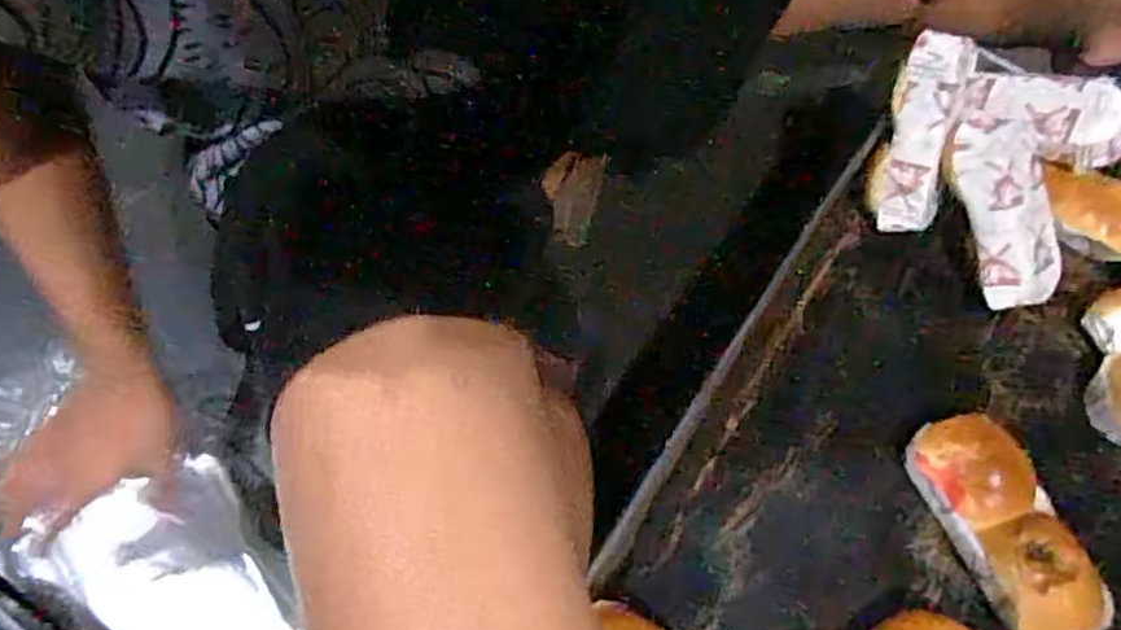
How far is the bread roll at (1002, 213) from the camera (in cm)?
58.1
